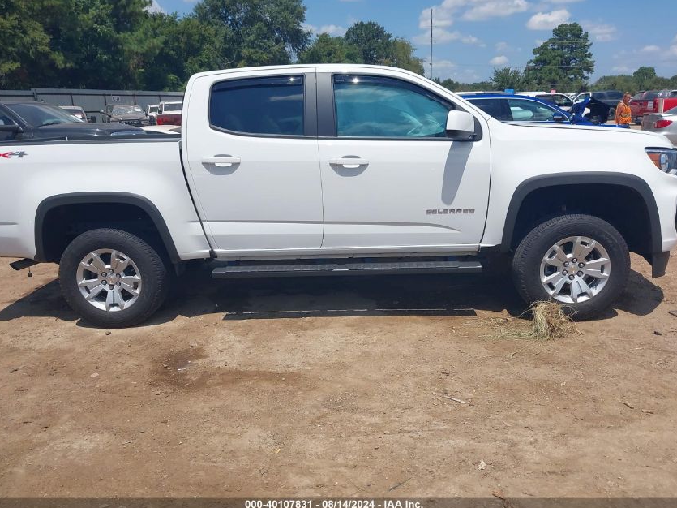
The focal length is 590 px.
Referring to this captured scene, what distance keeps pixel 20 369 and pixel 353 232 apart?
8.74 feet

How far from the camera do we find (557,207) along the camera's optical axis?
497cm

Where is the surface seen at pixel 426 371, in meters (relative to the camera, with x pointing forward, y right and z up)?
(4.02, 0.60, -0.79)

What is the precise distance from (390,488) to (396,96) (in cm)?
300

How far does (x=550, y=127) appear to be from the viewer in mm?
4786

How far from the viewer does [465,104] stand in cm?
467

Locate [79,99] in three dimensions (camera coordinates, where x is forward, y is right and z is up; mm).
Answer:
(34092, -14837, 8859)

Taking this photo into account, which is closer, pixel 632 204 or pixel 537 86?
pixel 632 204

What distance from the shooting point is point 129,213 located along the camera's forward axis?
5022mm

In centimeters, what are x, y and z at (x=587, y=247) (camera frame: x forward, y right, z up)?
(464, 194, 5)

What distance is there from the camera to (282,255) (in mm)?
4828

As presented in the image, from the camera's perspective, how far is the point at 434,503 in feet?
8.99

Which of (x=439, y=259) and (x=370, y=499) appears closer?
(x=370, y=499)

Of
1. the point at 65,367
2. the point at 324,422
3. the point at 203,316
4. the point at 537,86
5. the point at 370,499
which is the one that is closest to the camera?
the point at 370,499

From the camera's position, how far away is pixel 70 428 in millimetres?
3505

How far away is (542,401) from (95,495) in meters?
2.53

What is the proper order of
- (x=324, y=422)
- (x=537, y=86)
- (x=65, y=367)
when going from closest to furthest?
(x=324, y=422) → (x=65, y=367) → (x=537, y=86)

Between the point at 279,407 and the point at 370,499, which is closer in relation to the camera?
the point at 370,499

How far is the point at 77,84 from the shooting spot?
40.9 m

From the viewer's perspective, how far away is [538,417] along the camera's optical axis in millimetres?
3423

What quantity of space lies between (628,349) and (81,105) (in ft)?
117

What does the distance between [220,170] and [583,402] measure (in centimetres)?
300

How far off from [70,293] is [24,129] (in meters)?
6.17
